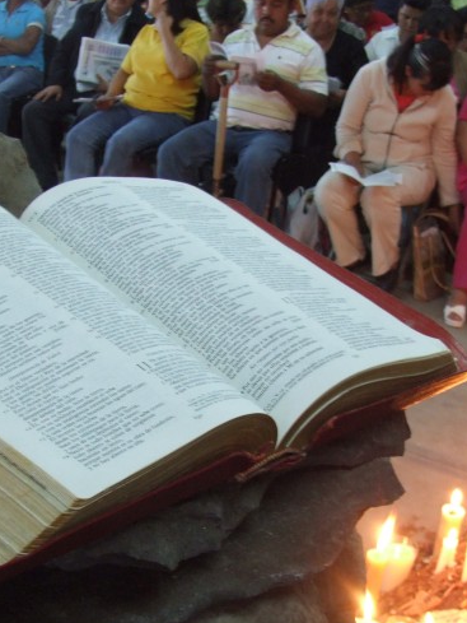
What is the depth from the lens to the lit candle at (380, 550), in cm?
258.8
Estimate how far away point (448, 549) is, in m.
2.883
